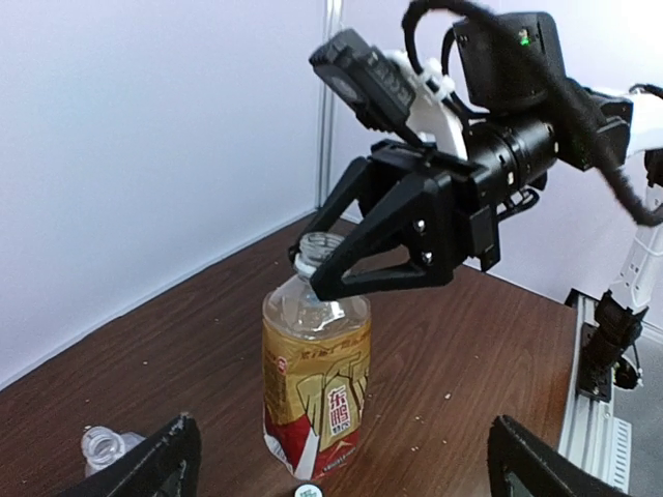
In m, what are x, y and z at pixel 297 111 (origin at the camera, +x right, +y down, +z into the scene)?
(-0.104, -0.360, 0.793)

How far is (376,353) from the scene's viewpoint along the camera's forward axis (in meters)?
0.525

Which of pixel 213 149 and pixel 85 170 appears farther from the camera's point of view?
pixel 213 149

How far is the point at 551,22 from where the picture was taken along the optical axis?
163mm

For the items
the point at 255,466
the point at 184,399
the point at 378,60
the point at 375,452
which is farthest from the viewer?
the point at 184,399

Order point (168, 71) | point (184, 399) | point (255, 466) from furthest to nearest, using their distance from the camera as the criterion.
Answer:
point (168, 71) → point (184, 399) → point (255, 466)

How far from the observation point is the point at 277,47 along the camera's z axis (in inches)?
25.95

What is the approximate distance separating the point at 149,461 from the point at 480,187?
0.566 ft

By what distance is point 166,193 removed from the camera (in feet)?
1.898

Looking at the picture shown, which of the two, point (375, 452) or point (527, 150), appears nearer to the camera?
point (527, 150)

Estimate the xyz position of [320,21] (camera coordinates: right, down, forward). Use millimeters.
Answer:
(-49, -592, 730)

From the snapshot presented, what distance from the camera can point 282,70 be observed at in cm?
70.1

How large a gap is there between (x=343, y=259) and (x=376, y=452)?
31.2cm

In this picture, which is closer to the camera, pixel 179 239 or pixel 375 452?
pixel 375 452

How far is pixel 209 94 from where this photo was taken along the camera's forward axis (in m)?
0.577

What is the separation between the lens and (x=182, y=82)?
1.708 ft

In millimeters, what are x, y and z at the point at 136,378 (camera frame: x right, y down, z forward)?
(-301, 176, 433)

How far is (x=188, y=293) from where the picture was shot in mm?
613

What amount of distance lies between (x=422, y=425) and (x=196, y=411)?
299 millimetres

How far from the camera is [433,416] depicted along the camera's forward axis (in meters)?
0.427

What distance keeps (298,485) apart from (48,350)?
479 mm

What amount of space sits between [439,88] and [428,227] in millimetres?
73

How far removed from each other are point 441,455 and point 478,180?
14.27 inches
